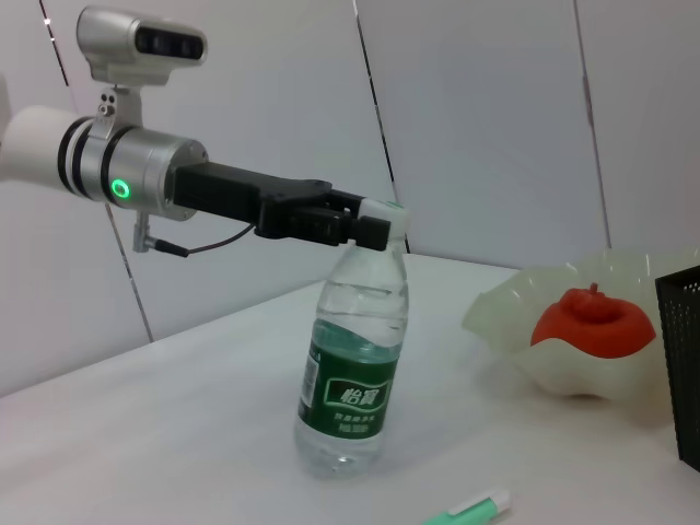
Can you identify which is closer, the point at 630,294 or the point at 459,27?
the point at 630,294

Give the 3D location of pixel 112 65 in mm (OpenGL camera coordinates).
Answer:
(-144, 117, -393)

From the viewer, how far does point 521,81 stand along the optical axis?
2.282 ft

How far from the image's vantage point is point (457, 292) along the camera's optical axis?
0.78 m

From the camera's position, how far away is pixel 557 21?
62.8cm

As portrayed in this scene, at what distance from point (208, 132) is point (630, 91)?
0.51m

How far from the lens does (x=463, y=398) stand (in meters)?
0.51

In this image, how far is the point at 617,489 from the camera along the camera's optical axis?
36.7 centimetres

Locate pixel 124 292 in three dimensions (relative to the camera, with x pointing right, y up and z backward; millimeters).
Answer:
(-296, -36, -843)

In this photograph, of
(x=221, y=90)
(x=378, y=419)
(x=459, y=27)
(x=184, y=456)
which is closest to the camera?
(x=378, y=419)

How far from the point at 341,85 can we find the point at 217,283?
0.33m

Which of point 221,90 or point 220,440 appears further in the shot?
point 221,90

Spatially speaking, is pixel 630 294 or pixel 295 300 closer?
pixel 630 294

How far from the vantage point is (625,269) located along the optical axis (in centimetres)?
57.9

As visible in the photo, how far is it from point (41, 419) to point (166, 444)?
20.6 cm

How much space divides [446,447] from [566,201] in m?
0.35

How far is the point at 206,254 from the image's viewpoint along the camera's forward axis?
0.89 meters

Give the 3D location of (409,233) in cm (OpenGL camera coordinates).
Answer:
(7.9, 4.6, -100.5)

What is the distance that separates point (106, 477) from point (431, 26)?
59.5 centimetres

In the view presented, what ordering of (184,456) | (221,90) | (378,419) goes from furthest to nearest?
(221,90) > (184,456) > (378,419)

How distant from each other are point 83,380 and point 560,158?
587 mm

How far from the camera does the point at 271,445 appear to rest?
20.07 inches

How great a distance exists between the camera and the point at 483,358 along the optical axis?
580 millimetres
